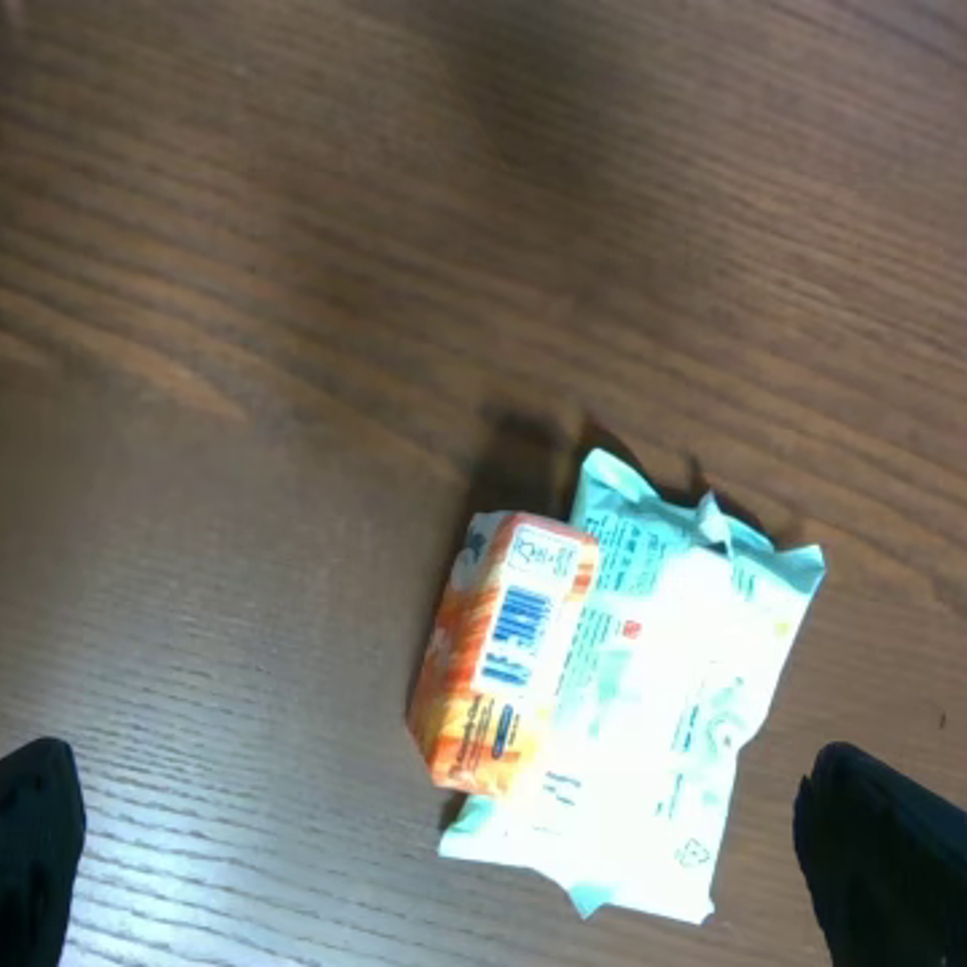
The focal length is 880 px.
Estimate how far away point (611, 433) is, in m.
0.290
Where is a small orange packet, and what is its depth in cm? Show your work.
Position in the image: (525, 568)
Opposite edges: (458, 788), (539, 518)
Span in pixels = √((539 − 458)² + (788 − 518)²) = 282 px
True span ≈ 7.4 cm
Depth = focal length × true span ÷ span in pixels = 880 × 7.4 ÷ 282 = 23.1 cm
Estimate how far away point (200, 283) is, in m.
0.275
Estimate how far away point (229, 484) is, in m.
0.273
